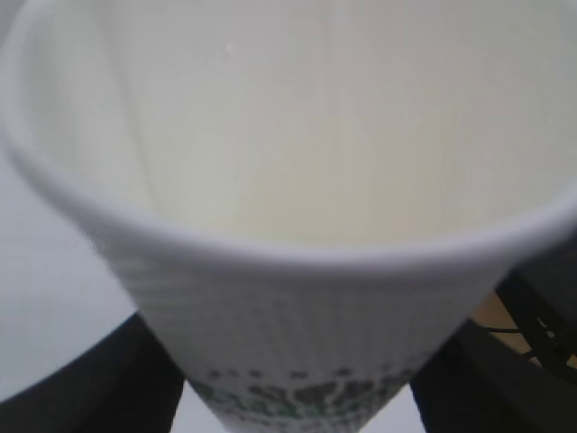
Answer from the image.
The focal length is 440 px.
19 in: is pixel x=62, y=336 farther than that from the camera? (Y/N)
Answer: N
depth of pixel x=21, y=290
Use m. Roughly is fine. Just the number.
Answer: 0.39
